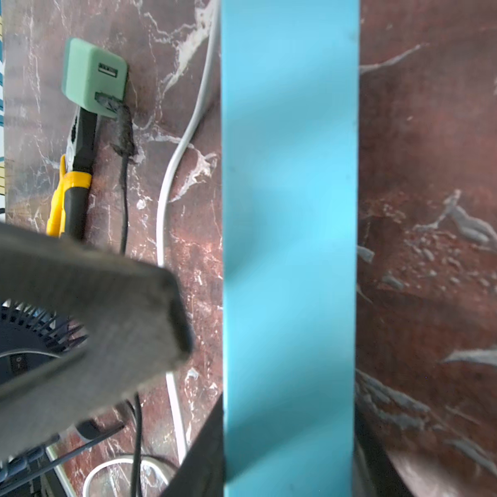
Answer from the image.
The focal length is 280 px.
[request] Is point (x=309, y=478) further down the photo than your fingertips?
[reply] Yes
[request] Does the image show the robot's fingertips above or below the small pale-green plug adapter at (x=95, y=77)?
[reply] Below
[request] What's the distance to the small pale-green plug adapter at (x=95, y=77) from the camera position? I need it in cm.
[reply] 19.3cm
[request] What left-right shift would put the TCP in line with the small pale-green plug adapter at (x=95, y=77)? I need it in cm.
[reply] Left 13.4cm
